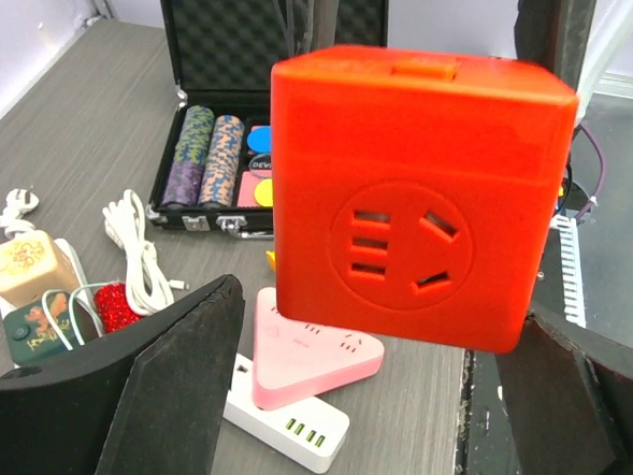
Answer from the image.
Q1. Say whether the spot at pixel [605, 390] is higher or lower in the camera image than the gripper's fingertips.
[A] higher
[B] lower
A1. [B]

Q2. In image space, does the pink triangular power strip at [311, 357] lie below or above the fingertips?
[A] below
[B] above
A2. [A]

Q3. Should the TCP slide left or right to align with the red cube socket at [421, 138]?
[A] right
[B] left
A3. [A]

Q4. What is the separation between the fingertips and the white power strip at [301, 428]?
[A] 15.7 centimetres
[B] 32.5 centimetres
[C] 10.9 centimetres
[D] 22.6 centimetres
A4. [B]

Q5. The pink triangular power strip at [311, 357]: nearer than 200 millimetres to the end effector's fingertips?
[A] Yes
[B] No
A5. [B]

